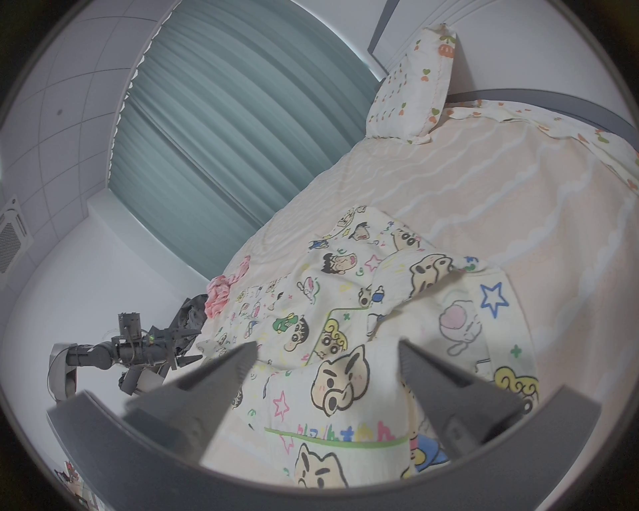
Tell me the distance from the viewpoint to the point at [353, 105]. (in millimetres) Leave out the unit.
1080
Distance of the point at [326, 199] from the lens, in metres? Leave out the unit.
0.598
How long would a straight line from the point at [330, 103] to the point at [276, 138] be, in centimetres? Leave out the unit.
52.3
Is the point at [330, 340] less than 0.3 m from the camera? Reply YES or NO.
YES
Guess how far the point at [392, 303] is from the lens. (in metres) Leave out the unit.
0.141
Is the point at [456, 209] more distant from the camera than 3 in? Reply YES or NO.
YES
